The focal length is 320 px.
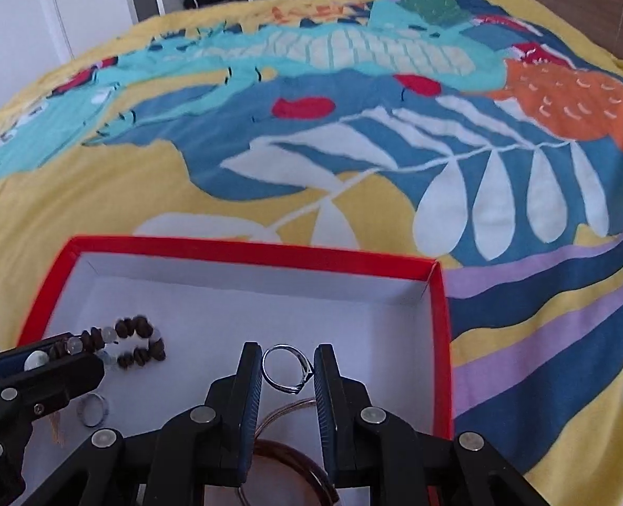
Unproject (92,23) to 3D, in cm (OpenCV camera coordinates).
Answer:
(-125.8, -140.9, 123.2)

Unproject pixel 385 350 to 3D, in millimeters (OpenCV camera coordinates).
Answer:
(36, 46, 146)

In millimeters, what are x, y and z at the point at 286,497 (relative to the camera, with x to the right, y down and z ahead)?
(-8, 101, 106)

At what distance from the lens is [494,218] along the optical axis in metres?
0.192

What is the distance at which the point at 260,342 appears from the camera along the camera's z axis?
15.2 cm

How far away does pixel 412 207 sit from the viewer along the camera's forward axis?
194mm

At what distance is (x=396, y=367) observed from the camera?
0.461 ft

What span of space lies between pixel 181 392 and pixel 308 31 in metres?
0.572

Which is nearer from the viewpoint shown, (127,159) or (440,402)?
(440,402)

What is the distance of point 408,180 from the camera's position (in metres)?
0.209

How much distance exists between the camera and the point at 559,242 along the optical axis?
0.171m

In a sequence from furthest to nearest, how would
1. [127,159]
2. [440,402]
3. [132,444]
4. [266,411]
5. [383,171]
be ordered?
[127,159] → [383,171] → [266,411] → [440,402] → [132,444]

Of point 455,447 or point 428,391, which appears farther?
point 428,391

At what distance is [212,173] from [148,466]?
0.204 meters

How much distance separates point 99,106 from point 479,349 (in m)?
0.522

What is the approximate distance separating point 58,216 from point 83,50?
217.7 centimetres

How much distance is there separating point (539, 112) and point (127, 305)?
1.375ft

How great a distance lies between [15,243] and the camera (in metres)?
0.206

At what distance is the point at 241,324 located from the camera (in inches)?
6.22

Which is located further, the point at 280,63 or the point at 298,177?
the point at 280,63

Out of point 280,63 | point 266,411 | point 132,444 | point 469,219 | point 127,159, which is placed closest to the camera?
point 132,444

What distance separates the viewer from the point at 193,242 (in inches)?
5.79

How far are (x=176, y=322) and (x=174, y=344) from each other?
0.013 meters
